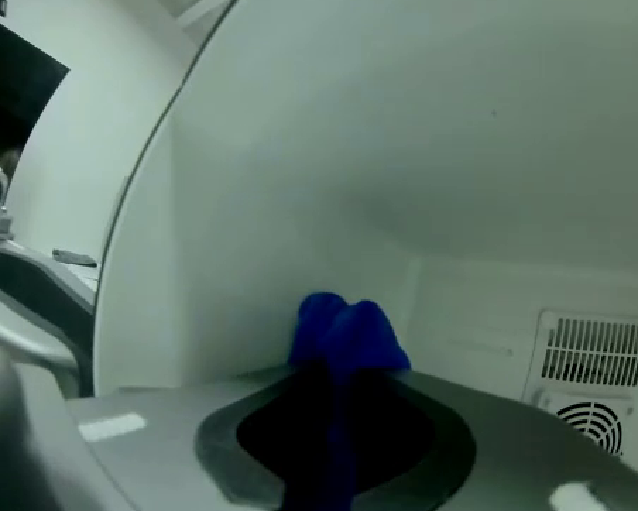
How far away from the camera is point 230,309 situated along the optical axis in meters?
0.08

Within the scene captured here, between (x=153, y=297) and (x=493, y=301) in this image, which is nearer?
(x=153, y=297)

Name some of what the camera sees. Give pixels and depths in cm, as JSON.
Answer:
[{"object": "blue cloth", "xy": [342, 332], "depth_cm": 10.0}]

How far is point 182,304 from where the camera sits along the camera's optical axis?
0.07m

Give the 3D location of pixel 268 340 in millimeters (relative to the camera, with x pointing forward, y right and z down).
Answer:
(94, -24, 39)

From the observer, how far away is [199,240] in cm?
7.3

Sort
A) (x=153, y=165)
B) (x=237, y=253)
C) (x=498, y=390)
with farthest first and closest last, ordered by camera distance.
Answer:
(x=498, y=390) → (x=237, y=253) → (x=153, y=165)

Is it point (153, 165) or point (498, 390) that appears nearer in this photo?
point (153, 165)

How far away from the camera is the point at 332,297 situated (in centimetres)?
12.5

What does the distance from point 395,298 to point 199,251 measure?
15.4 cm

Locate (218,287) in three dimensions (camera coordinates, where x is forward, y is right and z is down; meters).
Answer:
(0.079, -0.039, 0.012)

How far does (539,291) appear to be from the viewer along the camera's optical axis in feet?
0.37

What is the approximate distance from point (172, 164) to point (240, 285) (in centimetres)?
5.2

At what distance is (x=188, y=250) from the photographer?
2.78 inches

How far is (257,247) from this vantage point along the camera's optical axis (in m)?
0.09

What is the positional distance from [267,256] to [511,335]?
0.599ft

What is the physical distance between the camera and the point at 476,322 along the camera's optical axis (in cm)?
14.2

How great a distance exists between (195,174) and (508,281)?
21.1 centimetres
